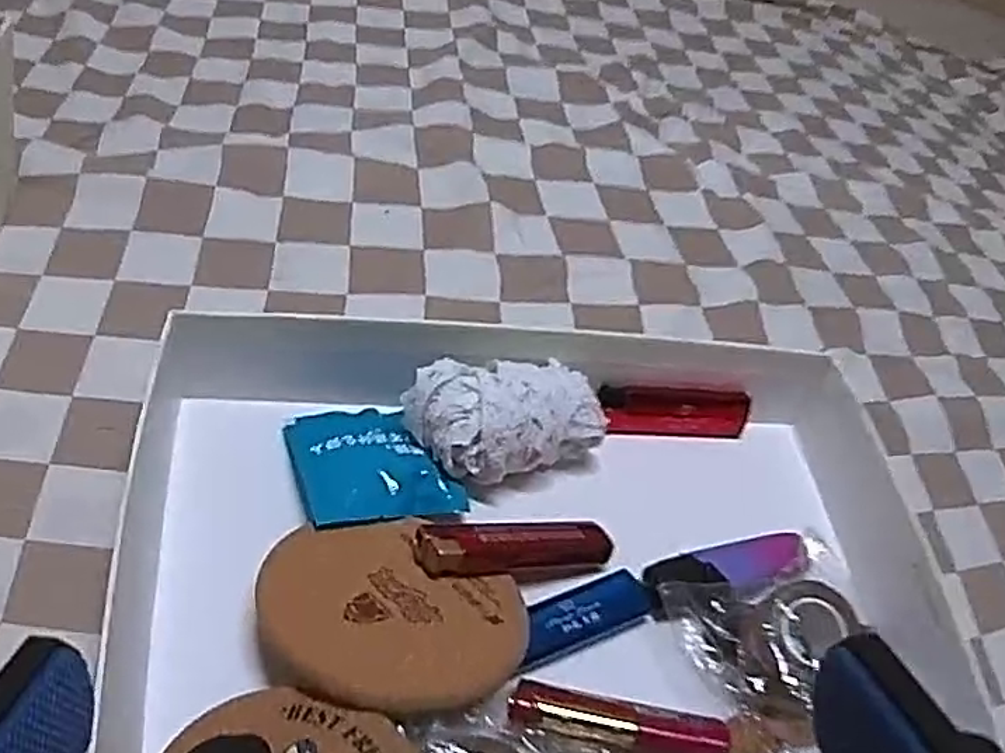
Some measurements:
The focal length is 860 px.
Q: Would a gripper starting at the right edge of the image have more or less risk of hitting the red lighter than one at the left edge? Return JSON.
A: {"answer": "more"}
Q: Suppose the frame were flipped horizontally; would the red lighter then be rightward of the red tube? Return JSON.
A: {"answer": "no"}
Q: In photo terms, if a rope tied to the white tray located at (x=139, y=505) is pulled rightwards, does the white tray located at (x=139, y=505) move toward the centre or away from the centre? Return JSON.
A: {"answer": "toward the centre"}
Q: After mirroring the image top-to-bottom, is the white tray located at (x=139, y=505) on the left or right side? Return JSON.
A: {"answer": "left"}
